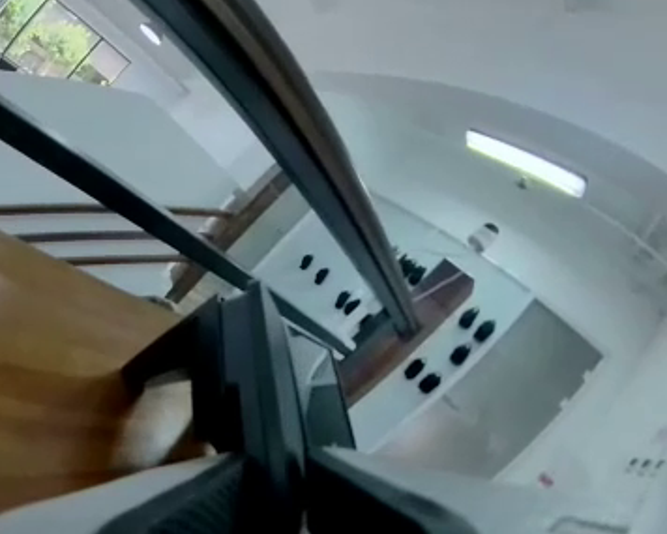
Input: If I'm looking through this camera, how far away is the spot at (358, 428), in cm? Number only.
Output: 295
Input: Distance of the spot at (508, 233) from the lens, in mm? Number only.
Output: 3302
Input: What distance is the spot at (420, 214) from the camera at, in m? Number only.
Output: 3.84
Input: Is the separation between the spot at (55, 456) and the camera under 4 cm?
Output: No
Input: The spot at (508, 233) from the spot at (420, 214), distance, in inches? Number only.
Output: 44
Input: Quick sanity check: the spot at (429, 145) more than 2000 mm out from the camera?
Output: Yes
